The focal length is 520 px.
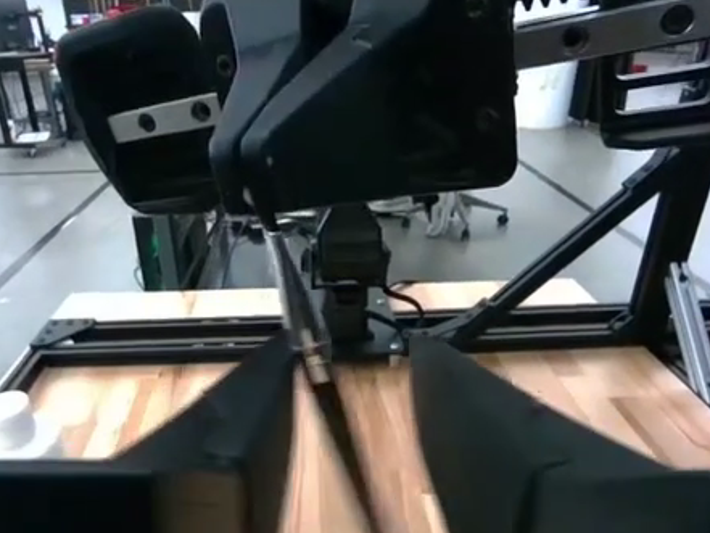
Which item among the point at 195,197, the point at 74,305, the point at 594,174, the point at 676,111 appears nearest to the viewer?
the point at 676,111

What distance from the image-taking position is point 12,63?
4.486m

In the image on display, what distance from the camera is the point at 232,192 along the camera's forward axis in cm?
10.5

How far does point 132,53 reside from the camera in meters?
0.157

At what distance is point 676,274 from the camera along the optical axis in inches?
23.94

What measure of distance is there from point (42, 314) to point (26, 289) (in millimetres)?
327

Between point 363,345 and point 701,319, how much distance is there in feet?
1.211

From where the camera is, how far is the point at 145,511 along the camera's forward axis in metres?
0.033

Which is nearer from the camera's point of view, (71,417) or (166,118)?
(166,118)

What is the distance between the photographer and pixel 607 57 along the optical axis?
0.140 meters

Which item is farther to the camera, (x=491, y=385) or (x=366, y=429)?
(x=366, y=429)

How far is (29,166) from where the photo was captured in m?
4.480

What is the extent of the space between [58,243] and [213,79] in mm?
3287

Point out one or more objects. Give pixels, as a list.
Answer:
- thin dark paintbrush (293, 309)

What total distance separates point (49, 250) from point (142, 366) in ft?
9.072

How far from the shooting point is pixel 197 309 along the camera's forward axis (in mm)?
698

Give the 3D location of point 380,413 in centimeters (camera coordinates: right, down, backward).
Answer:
(2.5, 15.1, -53.8)

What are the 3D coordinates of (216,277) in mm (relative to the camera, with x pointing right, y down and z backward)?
(-603, 49, -2221)
